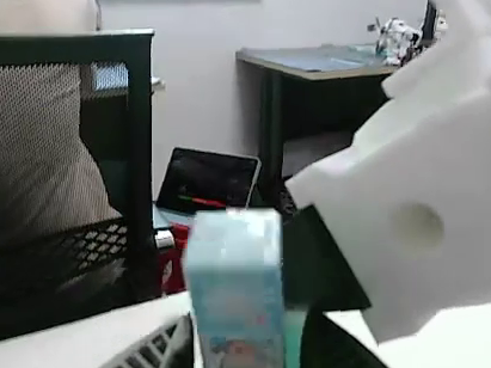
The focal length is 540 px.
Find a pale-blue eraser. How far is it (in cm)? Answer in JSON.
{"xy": [232, 261], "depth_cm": 10.7}
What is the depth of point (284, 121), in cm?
235.0
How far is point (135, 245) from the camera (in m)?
0.75
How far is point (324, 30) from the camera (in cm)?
250.1
